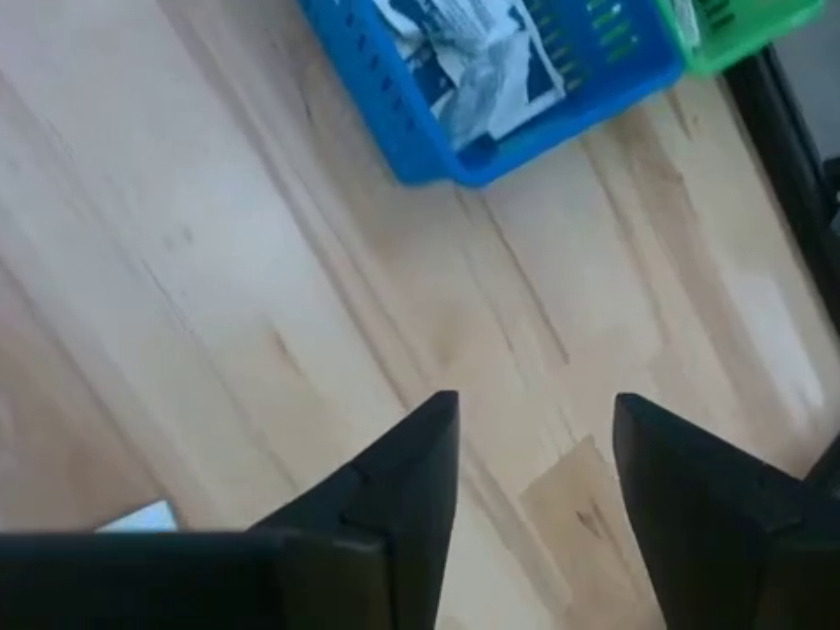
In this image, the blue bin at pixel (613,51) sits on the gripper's right.
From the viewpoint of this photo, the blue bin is 0.224 metres away.
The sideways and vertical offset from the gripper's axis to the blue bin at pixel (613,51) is 0.039 metres right and 0.076 metres up.
